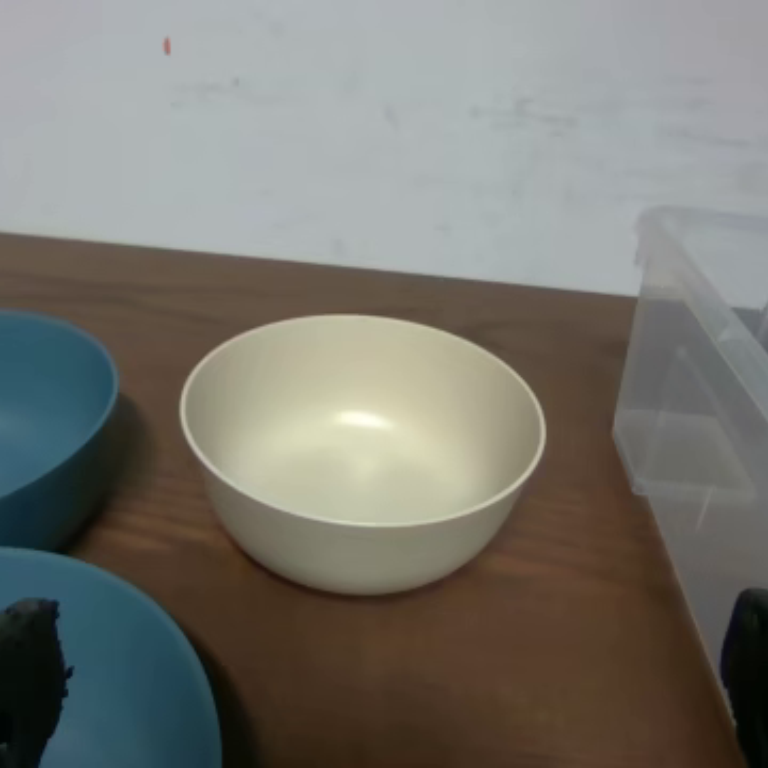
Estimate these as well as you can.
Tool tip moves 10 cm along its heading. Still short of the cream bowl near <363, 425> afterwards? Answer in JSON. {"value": true}
